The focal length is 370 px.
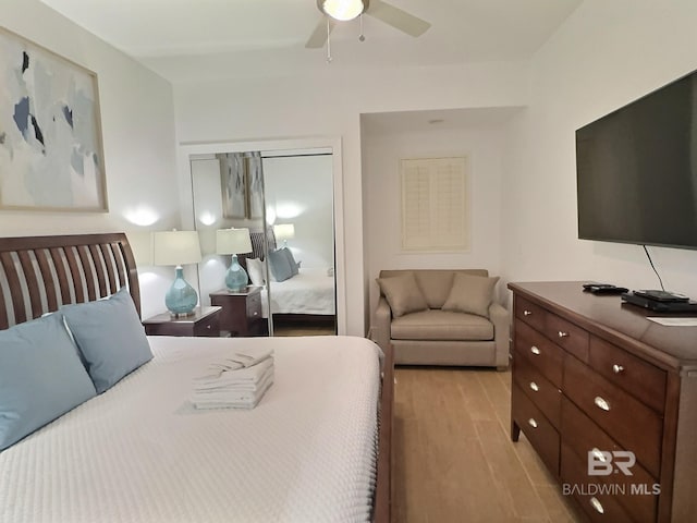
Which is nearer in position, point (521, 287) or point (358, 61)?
point (521, 287)

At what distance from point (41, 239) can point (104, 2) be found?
58.4 inches

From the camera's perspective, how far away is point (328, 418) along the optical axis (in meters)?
1.37

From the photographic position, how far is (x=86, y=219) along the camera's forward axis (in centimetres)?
246

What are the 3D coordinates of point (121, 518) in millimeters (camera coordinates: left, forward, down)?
(582, 944, 657)

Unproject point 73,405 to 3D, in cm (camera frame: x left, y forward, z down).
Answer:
(114, 153, 60)

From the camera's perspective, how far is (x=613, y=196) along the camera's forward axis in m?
1.85

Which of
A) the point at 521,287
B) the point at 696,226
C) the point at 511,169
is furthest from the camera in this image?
the point at 511,169

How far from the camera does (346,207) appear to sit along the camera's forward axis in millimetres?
3525

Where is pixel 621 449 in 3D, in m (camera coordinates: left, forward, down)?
(-0.94, 1.27, 0.65)

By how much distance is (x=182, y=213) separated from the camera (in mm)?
3662

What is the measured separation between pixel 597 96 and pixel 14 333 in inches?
126

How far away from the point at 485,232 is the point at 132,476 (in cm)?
399

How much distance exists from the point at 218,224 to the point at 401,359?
7.28ft

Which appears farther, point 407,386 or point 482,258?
point 482,258

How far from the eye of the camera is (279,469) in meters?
1.10

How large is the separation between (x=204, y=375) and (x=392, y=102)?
9.18ft

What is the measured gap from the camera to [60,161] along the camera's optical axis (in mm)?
2258

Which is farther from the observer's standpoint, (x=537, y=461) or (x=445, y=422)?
(x=445, y=422)

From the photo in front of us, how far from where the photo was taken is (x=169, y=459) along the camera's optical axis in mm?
1172

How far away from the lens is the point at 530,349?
204cm

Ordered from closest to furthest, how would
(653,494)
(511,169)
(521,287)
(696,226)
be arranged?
(653,494) → (696,226) → (521,287) → (511,169)

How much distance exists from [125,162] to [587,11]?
336 centimetres
